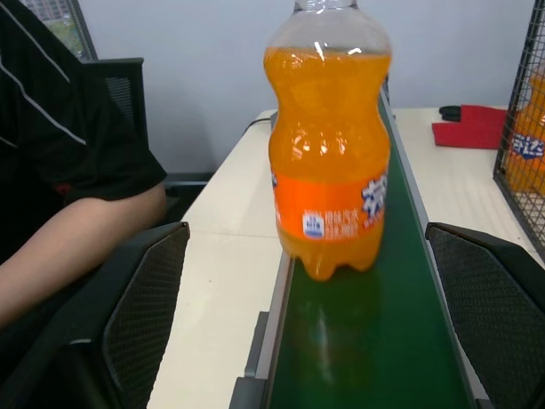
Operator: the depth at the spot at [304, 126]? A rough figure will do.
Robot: ~16 centimeters
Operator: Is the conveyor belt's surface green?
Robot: Yes, the belt's surface is green.
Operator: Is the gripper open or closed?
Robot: The gripper is open.
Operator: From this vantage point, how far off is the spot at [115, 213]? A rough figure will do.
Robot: ~46 centimeters
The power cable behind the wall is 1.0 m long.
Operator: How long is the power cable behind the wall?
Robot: 1.0 m
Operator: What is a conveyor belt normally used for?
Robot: It is used for moving items from one place to another.
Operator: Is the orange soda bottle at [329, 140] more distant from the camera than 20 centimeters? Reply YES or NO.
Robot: NO
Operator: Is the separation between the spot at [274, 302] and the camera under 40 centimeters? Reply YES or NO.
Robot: YES
